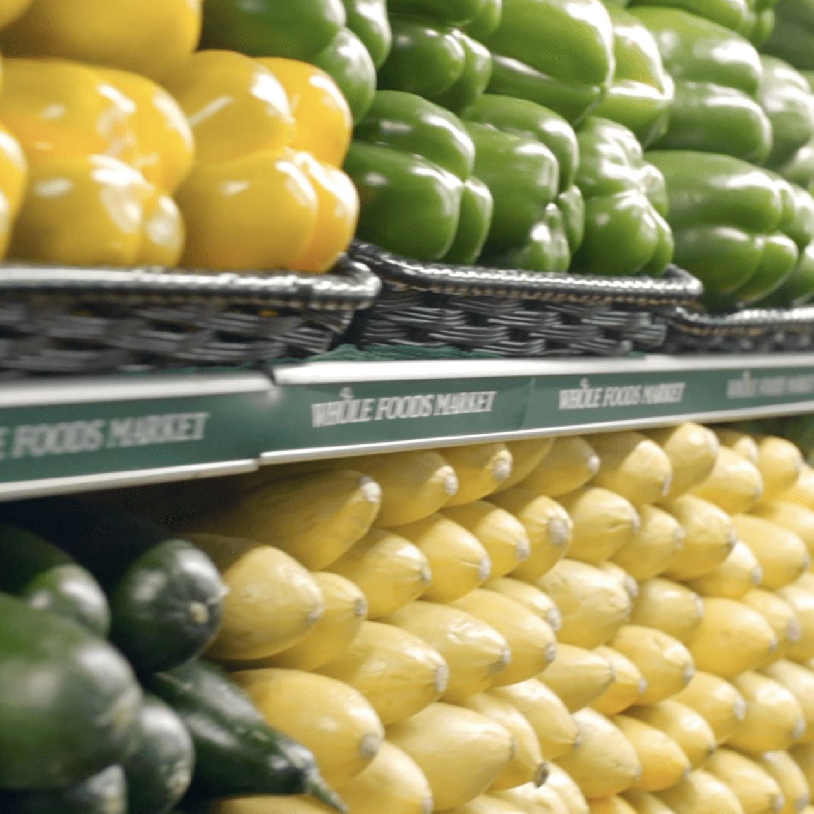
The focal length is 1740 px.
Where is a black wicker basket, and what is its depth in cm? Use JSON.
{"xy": [29, 316], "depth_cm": 57.8}
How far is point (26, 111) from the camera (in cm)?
62.5
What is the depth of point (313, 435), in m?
0.720
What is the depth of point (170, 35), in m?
0.664
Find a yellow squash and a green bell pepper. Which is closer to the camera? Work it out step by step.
Yellow squash: pixel (299, 516), depth ~ 77.2 cm
Green bell pepper: pixel (547, 35), depth ~ 92.7 cm
Comparison: 77.2 < 92.7
Closer: yellow squash
